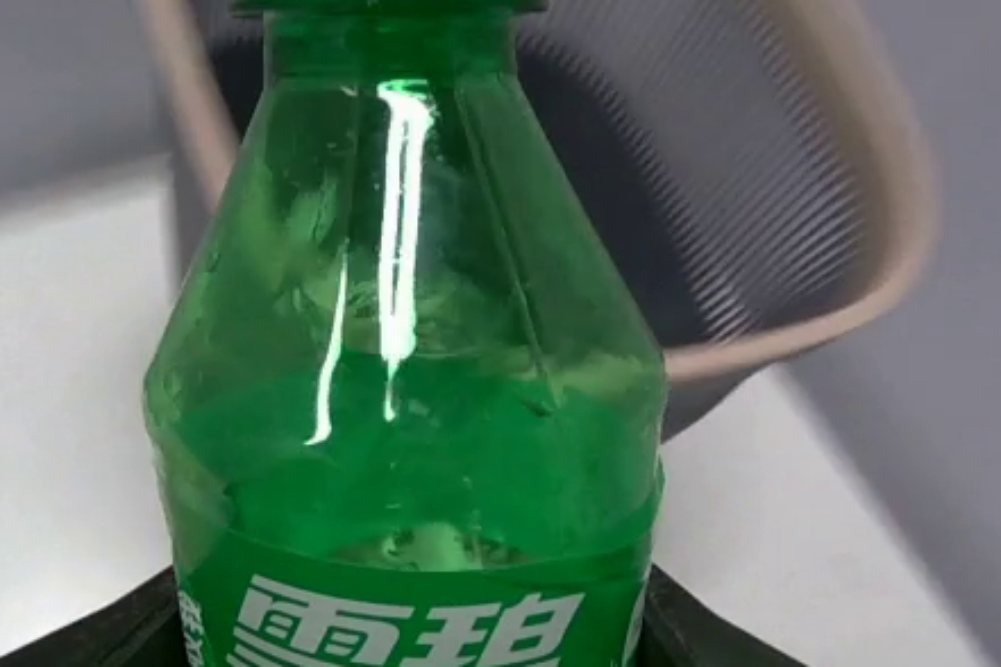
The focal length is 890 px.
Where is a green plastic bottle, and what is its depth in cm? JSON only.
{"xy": [414, 479], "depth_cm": 7.0}
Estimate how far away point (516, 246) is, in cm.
7.2
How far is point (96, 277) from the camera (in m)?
0.55
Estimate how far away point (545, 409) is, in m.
0.07
